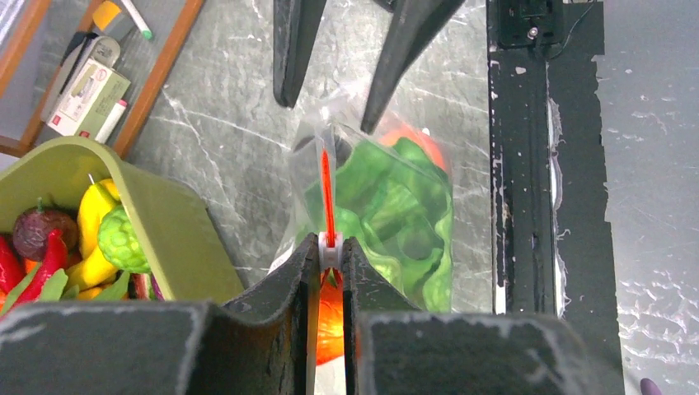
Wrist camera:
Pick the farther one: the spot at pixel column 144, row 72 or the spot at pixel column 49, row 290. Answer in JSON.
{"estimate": "spot at pixel column 144, row 72"}
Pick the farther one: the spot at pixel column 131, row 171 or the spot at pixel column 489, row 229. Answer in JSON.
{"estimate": "spot at pixel column 489, row 229"}
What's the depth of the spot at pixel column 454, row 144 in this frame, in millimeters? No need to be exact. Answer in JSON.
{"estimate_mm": 420}
